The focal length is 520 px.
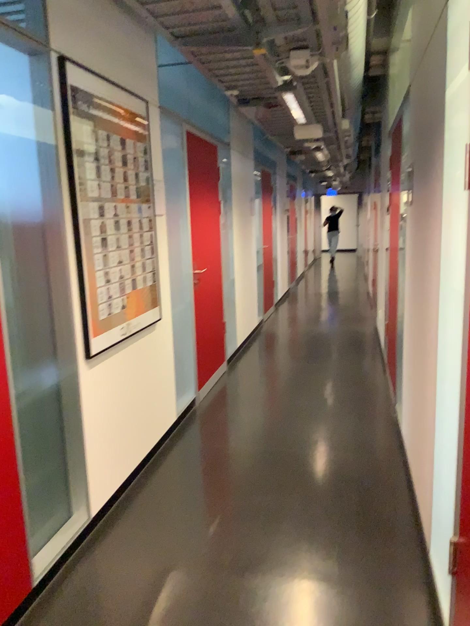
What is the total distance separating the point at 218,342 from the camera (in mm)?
4867

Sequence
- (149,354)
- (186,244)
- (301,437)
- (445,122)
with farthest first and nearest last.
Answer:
(186,244) → (301,437) → (149,354) → (445,122)

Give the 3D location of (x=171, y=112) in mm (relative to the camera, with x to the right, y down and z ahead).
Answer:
(-428, -1324, 3541)

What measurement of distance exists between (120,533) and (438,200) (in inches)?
80.2

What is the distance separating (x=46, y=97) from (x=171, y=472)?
2068mm

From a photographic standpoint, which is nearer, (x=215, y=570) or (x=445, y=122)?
(x=445, y=122)

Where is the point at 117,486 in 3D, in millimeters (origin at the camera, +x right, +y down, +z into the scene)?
(-623, 967, 2773)

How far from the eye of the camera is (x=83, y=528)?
240 cm

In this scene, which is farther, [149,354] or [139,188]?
[149,354]

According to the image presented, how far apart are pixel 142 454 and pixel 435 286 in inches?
75.1

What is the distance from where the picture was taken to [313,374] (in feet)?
15.7

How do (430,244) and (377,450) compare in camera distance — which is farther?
(377,450)

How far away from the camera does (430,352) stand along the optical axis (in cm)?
211

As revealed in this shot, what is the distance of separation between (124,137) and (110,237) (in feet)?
1.84

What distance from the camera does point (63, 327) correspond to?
2.25 metres

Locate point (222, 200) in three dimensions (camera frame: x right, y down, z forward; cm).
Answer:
(-10, -99, 484)

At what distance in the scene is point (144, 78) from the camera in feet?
9.68

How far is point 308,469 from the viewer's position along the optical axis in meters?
2.99

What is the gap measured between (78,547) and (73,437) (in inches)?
19.4

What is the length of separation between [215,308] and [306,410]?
1.33 metres

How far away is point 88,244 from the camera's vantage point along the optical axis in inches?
92.2

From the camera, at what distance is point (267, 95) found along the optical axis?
385 cm

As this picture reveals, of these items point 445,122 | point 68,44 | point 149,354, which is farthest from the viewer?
point 149,354
